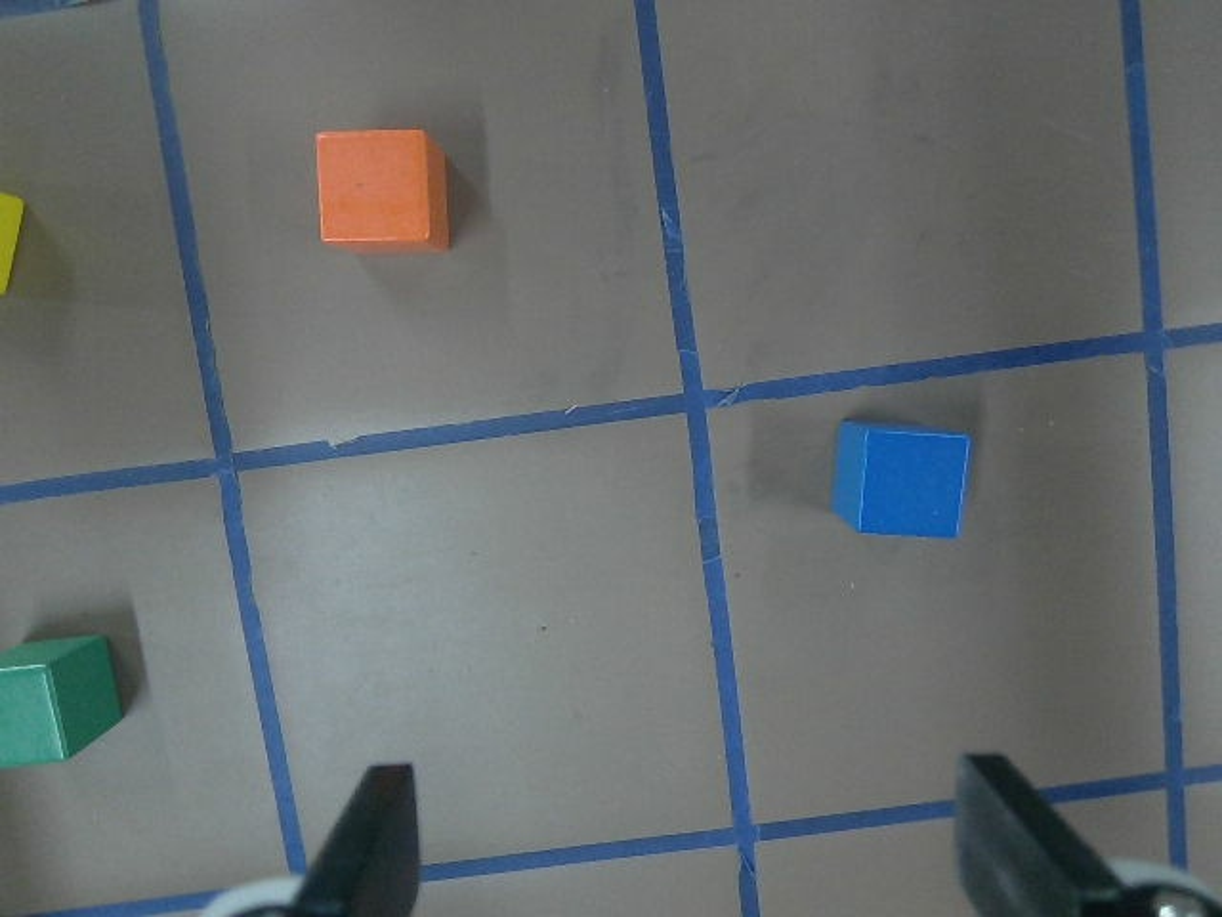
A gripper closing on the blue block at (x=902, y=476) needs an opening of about 2.4 inches.
